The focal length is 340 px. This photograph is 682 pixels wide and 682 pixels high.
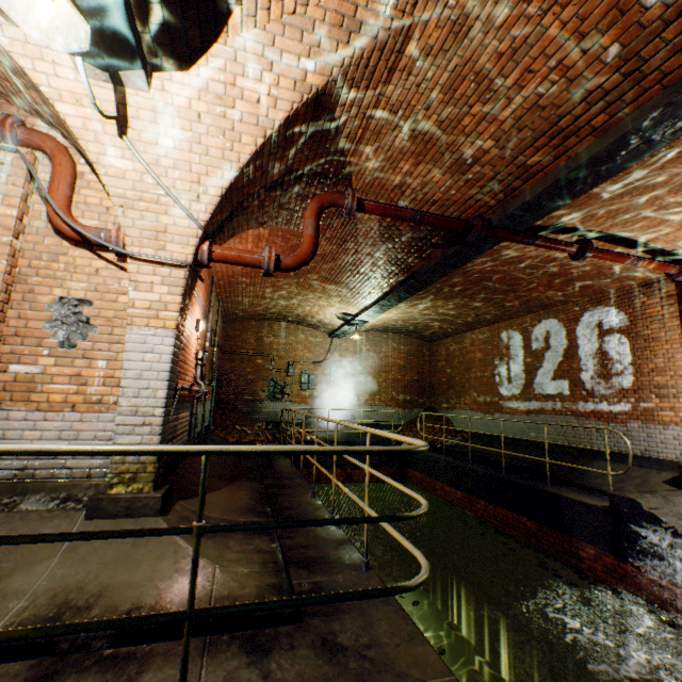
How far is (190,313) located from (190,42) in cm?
374

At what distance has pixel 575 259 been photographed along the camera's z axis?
225 inches

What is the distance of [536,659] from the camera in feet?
22.2

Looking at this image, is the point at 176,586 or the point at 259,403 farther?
the point at 259,403

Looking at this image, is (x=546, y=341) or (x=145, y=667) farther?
(x=546, y=341)

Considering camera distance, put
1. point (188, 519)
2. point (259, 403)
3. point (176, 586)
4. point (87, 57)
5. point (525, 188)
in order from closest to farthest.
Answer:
point (176, 586) < point (87, 57) < point (188, 519) < point (525, 188) < point (259, 403)

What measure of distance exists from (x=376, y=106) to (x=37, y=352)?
4.41 m

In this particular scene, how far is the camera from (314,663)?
81.7 inches

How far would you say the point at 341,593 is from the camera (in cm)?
182

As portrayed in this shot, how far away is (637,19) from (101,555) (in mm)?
6087

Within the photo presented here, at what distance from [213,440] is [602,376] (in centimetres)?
1001

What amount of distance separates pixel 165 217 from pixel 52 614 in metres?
3.41

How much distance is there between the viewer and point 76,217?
12.4ft

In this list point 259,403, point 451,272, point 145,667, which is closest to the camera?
point 145,667

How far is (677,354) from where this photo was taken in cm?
684

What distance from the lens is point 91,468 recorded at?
11.3ft

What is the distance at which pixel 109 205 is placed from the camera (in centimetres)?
389

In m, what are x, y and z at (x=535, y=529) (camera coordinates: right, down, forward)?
(4.02, 3.89, 7.05)

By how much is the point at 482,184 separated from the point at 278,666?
5.35m

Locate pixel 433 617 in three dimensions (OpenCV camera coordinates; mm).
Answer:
(2667, 8002, 9867)

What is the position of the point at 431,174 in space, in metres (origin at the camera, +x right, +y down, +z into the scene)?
(1.23, -2.29, 4.68)

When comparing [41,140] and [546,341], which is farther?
[546,341]

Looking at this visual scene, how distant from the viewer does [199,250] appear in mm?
3828
